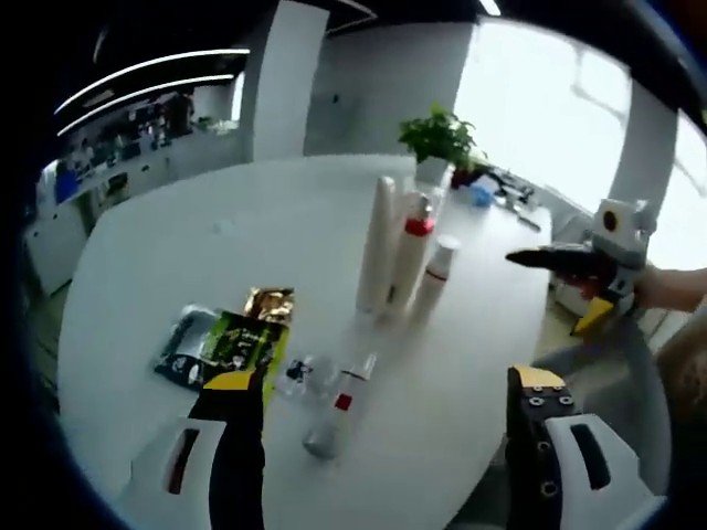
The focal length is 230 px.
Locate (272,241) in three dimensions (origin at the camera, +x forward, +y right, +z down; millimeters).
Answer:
(397, -190, -56)

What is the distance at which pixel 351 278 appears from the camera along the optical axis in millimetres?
355

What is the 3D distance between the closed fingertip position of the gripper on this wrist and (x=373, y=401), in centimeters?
11.5

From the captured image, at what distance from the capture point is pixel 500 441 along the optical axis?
176mm

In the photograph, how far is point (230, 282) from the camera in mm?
296

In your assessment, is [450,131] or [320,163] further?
[320,163]

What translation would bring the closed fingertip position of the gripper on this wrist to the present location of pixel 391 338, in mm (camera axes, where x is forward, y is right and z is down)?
(154, 22, 31)

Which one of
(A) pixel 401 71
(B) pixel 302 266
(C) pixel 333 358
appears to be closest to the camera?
(C) pixel 333 358

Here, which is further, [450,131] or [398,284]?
[450,131]

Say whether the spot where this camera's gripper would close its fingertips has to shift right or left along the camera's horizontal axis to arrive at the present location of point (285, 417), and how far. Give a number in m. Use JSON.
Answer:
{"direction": "left", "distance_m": 0.081}

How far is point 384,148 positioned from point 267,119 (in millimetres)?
1404

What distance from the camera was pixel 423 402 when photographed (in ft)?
0.702

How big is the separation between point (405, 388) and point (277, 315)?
0.174m

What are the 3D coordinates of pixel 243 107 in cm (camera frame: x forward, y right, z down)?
(186.9, -151.8, -187.9)

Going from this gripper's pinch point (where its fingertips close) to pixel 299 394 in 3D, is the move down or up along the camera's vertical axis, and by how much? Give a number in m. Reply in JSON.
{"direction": "down", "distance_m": 0.070}

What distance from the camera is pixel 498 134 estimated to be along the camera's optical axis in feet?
5.612

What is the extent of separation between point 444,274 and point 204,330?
0.291 meters

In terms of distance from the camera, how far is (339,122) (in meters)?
2.567

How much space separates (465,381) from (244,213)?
21.18 inches

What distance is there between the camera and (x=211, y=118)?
308.3cm

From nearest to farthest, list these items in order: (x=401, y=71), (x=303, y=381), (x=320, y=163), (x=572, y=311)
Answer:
1. (x=303, y=381)
2. (x=320, y=163)
3. (x=572, y=311)
4. (x=401, y=71)

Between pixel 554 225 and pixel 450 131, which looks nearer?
pixel 450 131

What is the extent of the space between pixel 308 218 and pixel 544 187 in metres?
2.120

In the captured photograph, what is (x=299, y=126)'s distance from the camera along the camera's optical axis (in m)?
2.329

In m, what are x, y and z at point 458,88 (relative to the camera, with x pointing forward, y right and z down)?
(1.684, 0.818, -1.804)

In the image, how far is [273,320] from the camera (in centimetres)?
26.2

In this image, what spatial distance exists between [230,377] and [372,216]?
0.161 meters
